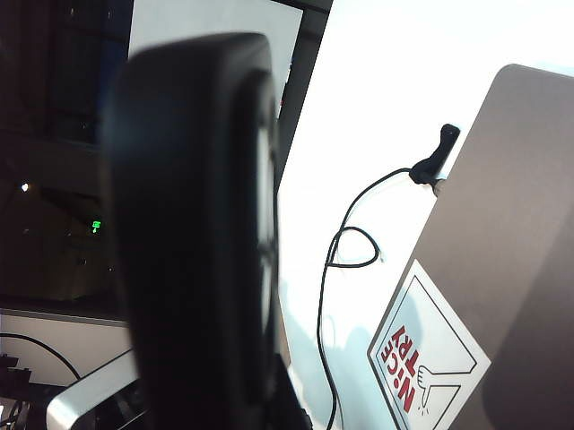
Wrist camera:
- the spot at (x=552, y=194) vs the spot at (x=177, y=29) closest: the spot at (x=552, y=194)
- nearer the camera, the spot at (x=295, y=255) or the spot at (x=43, y=71): the spot at (x=295, y=255)
- depth reading for the spot at (x=342, y=213): 49 centimetres
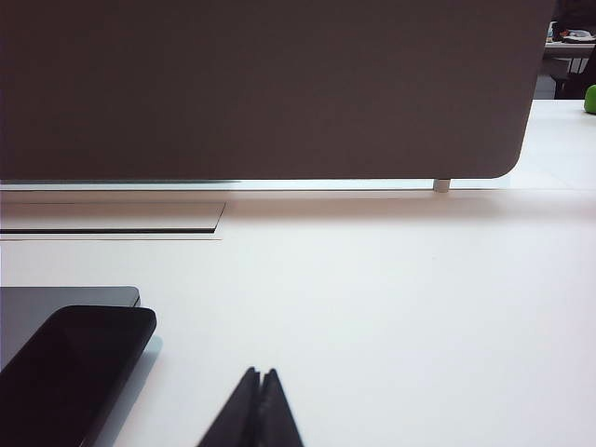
- the spot at (x=139, y=51) vs the spot at (x=303, y=277) closest: the spot at (x=303, y=277)
- nearer the camera, the spot at (x=575, y=26) or the spot at (x=234, y=380): the spot at (x=234, y=380)
- depth reading for the spot at (x=205, y=424): 28 centimetres
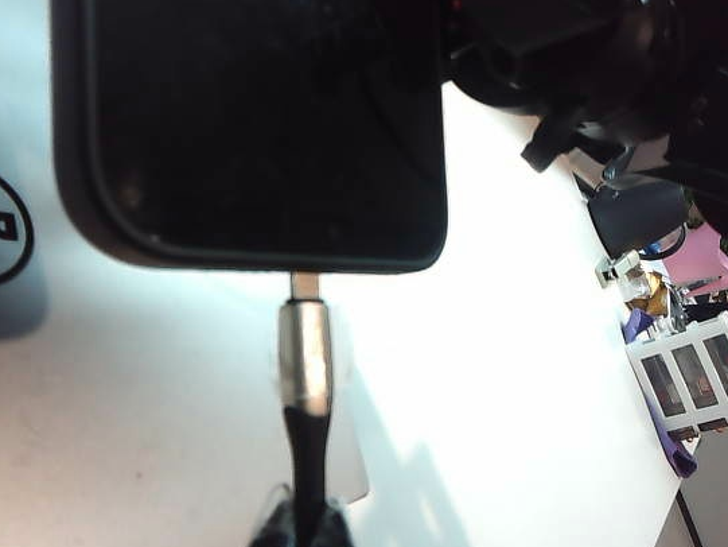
- the spot at (x=686, y=26) vs the spot at (x=650, y=344) closest: the spot at (x=686, y=26)
- nearer the camera, the spot at (x=14, y=105) or the spot at (x=432, y=546): the spot at (x=14, y=105)
- depth reading for the spot at (x=14, y=232): 18 centimetres
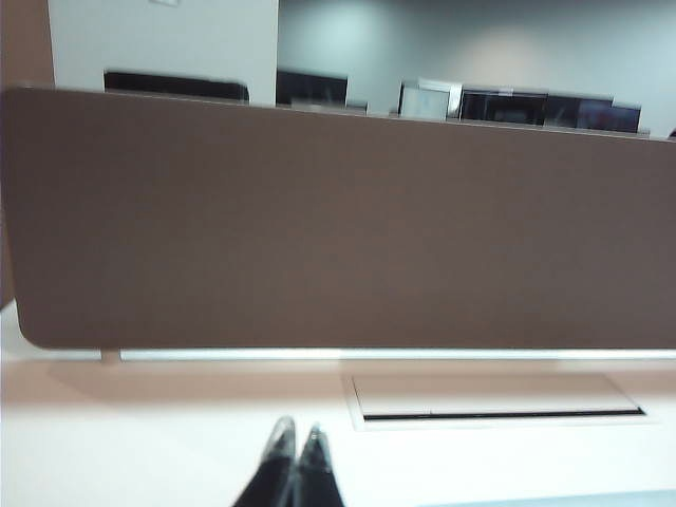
- the spot at (x=552, y=310) vs the spot at (x=446, y=34) closest: the spot at (x=552, y=310)
- nearer the camera, the spot at (x=450, y=371) or the spot at (x=352, y=78): the spot at (x=450, y=371)
- depth reading for the spot at (x=432, y=271): 64 centimetres
